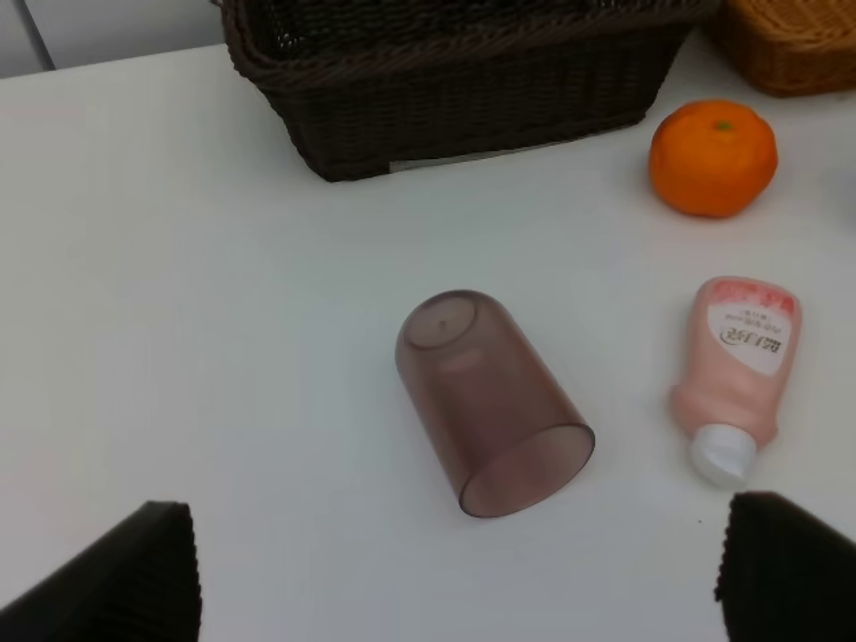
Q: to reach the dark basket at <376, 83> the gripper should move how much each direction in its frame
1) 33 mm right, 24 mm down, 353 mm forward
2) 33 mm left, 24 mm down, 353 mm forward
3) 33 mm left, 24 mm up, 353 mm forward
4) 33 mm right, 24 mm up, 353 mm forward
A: 3
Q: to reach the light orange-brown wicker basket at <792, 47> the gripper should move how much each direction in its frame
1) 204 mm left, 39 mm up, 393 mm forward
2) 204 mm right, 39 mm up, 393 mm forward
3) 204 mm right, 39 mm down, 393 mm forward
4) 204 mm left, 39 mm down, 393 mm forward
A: 2
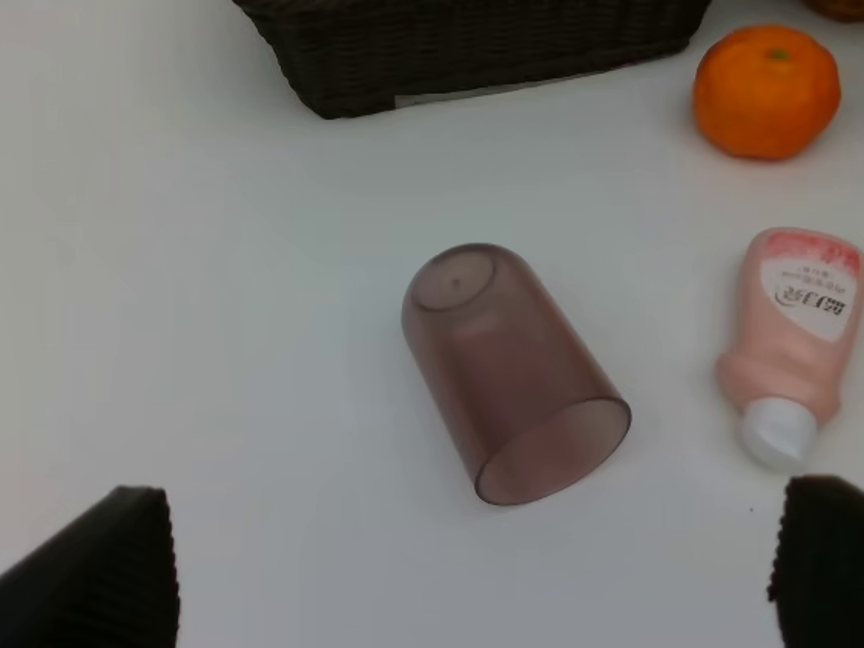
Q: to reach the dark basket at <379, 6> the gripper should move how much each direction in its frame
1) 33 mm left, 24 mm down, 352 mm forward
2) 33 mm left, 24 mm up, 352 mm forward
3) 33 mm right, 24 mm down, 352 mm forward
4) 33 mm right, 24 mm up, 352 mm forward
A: 2
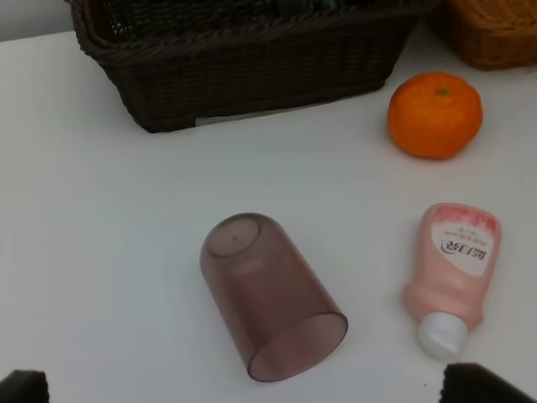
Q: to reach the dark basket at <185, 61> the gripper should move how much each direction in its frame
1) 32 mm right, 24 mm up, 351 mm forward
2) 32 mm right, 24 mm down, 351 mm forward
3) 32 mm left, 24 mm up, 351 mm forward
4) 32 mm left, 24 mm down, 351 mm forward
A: 3
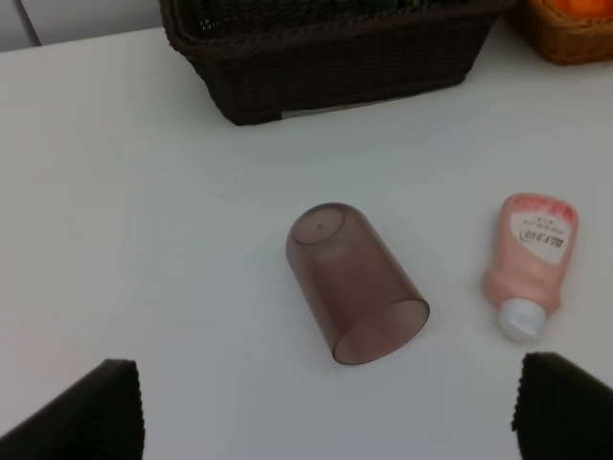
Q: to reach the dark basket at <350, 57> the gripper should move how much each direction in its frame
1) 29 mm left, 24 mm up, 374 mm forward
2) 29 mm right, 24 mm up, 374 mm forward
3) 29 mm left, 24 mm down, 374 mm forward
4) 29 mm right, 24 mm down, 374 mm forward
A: 2
